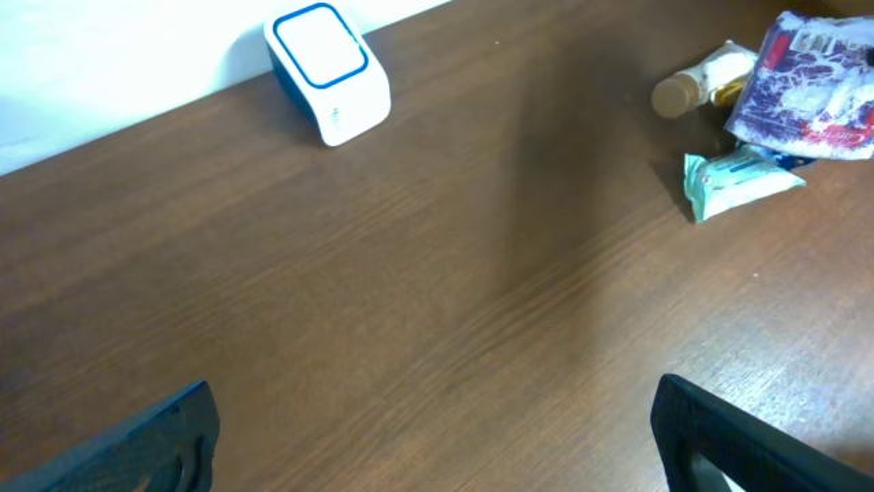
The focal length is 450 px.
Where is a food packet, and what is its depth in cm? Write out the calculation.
Location: (729, 179)
Endpoints: (686, 191), (772, 160)
Span in pixels = √((772 − 686)² + (191 − 160)²) = 91 px
Physical span ≈ 9.9 cm
Depth = focal length × physical span / span in pixels = 450 × 9.9 / 91 = 49.0 cm
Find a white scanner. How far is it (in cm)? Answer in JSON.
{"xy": [332, 77], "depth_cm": 44.5}
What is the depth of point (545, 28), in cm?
62.1
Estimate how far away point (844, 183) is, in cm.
55.1
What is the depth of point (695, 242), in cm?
48.6
